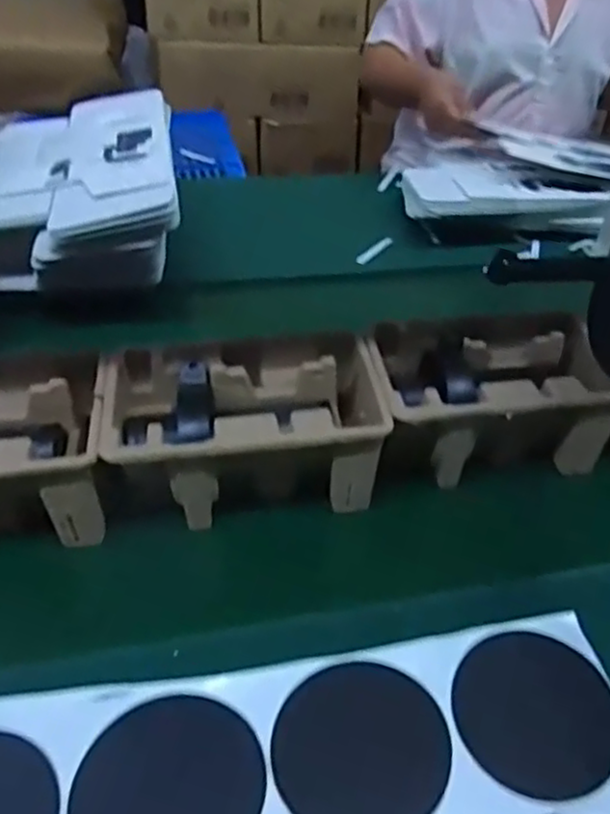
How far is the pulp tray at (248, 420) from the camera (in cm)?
61.0
